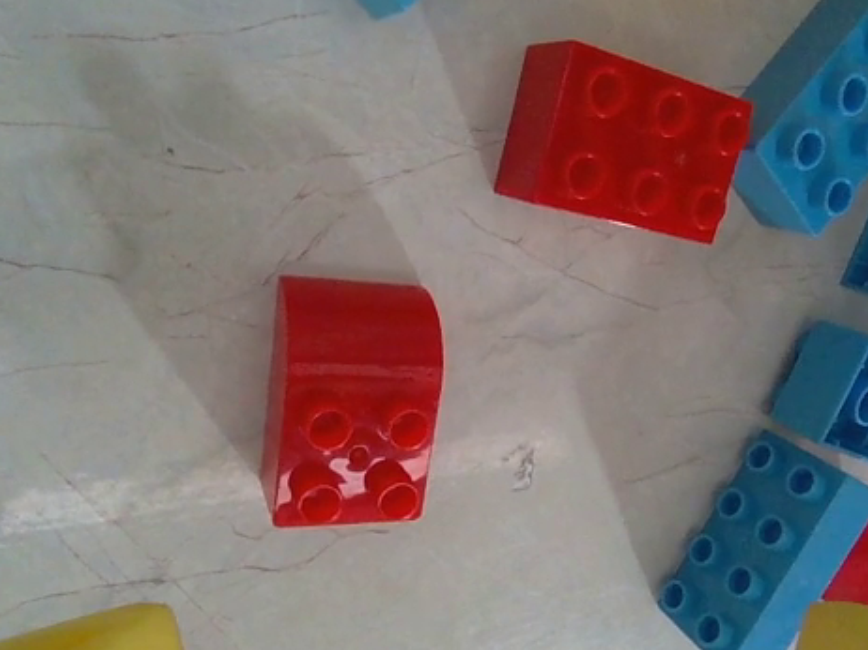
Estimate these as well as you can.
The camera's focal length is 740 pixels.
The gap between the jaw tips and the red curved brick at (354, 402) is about 6.3 centimeters.
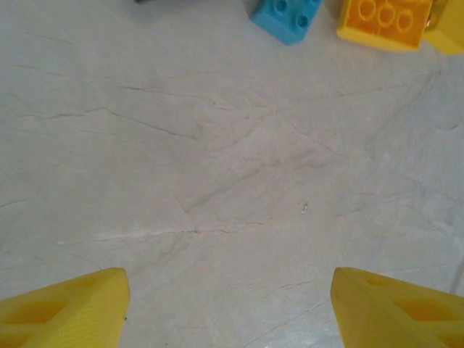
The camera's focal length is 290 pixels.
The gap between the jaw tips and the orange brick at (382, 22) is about 19.3 centimeters.
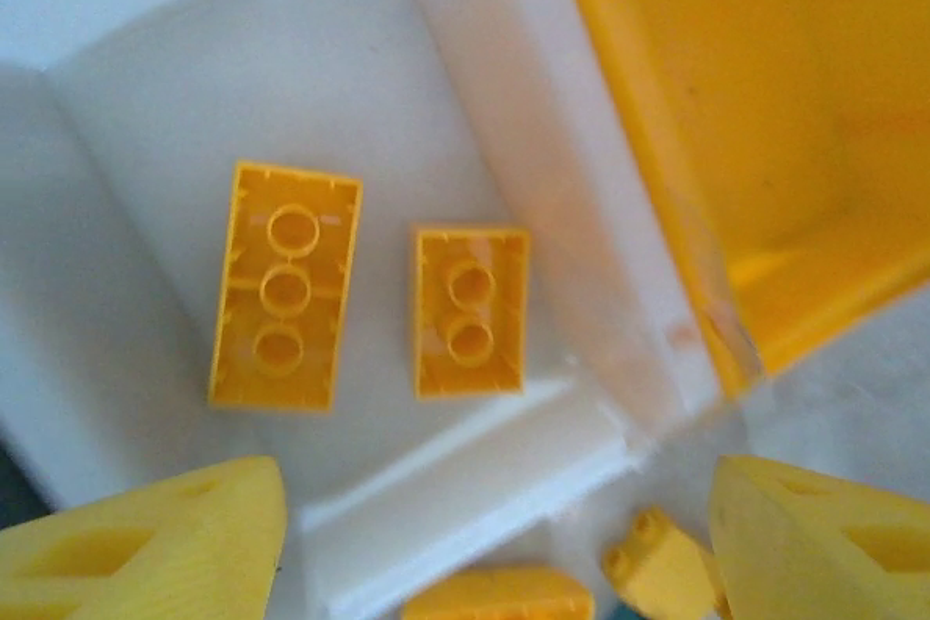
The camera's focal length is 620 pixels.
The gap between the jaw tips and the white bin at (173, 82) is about 14.0 centimeters.
